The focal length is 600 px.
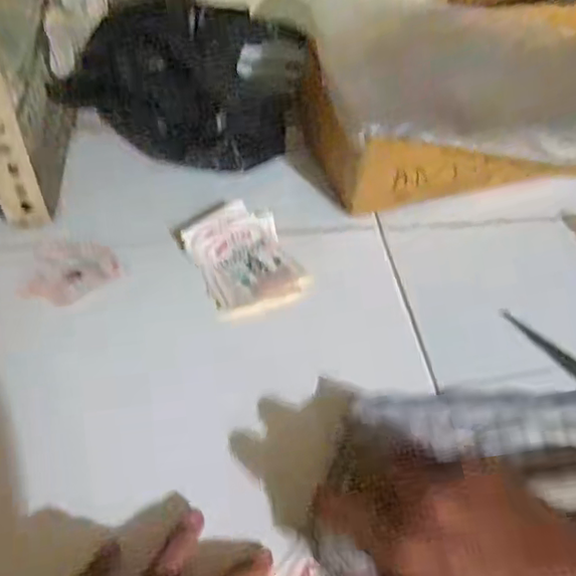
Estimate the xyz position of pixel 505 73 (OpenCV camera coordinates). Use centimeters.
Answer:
(23.0, -22.7, 63.9)

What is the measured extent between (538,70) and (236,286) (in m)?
0.413

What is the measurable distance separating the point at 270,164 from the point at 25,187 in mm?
225

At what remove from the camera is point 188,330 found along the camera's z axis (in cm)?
59.8

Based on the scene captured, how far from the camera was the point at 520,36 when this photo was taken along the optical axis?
61.5cm

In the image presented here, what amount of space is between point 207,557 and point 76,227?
348 mm

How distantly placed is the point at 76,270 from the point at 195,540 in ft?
0.800

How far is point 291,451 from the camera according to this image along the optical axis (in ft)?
1.233

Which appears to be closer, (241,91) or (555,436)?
(555,436)

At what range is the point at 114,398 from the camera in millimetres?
553

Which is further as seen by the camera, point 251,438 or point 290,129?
point 290,129

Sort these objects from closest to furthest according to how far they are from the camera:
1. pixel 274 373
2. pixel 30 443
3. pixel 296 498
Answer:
pixel 296 498, pixel 30 443, pixel 274 373

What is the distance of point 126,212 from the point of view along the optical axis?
58.2 cm

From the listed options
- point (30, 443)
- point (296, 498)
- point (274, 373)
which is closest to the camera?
point (296, 498)

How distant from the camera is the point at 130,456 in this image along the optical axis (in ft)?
1.785

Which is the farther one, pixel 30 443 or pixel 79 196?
pixel 79 196

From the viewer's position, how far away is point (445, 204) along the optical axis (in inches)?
23.17

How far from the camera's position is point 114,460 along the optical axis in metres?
0.536

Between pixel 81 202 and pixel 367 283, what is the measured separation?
286mm

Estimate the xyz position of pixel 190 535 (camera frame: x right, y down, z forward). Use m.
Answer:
(-0.052, 0.132, 0.323)

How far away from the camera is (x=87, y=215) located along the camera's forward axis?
56.4cm

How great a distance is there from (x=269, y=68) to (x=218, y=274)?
22.0 centimetres

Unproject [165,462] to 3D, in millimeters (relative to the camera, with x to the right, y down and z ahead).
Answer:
(-113, 162, 558)
